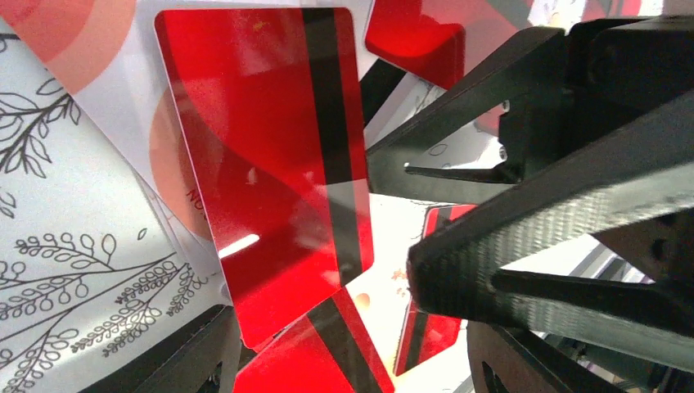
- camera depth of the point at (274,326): 11.1 centimetres.
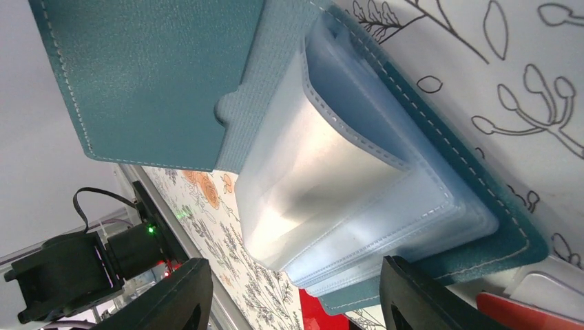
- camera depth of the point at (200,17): 8.5 centimetres.
